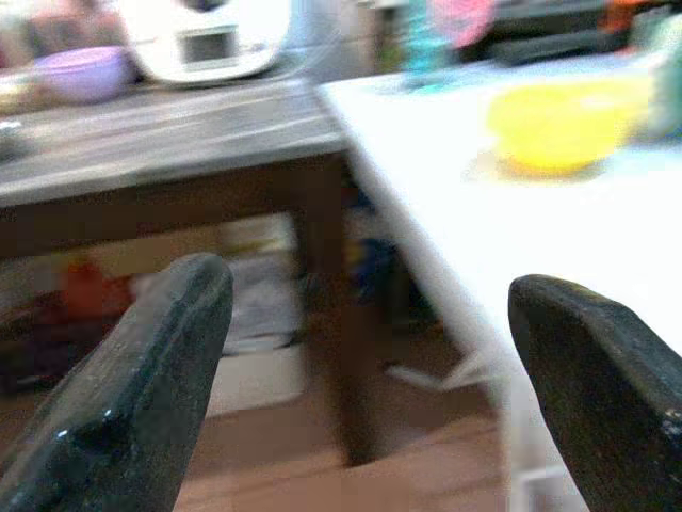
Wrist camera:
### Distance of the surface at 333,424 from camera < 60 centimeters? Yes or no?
No.

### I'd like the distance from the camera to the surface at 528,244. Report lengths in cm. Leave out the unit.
24.7

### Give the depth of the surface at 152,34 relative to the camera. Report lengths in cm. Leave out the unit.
79.7

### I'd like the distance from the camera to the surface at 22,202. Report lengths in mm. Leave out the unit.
453

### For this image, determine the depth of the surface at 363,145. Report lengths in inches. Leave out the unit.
18.6

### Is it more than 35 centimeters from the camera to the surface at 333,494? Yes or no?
Yes.

